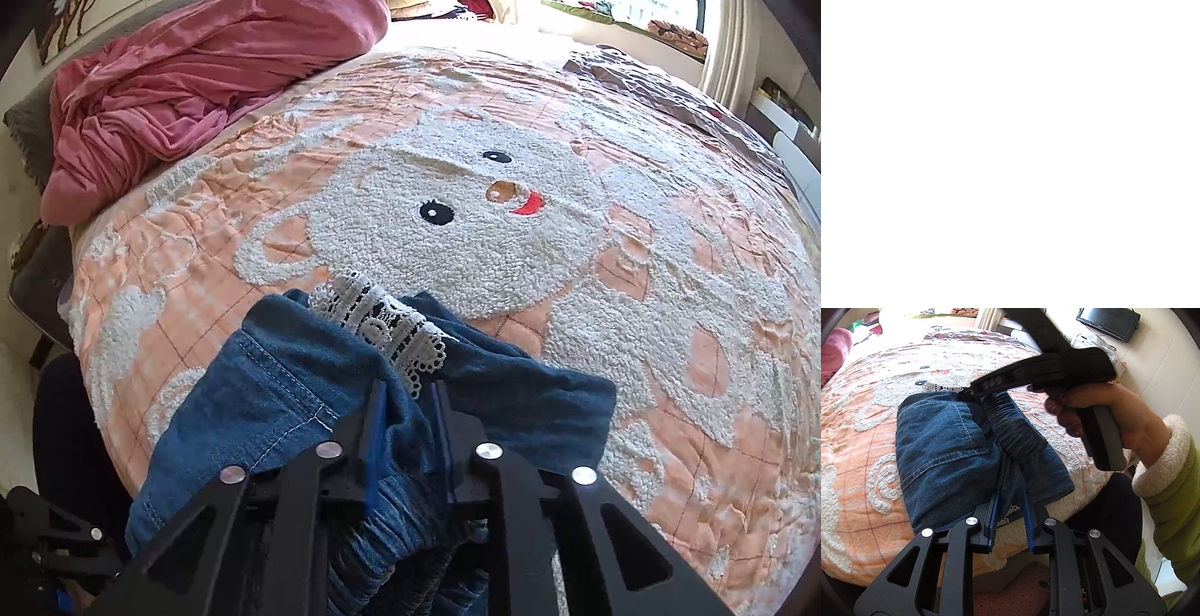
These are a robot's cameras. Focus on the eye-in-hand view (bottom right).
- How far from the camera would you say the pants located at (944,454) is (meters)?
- The pants located at (944,454) sits about 0.103 m away.
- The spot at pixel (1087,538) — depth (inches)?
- Looks like 2.4 in.
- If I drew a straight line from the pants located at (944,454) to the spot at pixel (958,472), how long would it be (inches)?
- About 0.7 in, straight-line.
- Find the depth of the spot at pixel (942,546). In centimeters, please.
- 6.3 cm from the camera.
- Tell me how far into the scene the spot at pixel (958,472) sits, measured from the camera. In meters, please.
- Roughly 0.101 m.
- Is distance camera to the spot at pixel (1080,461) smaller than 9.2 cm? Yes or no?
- No.
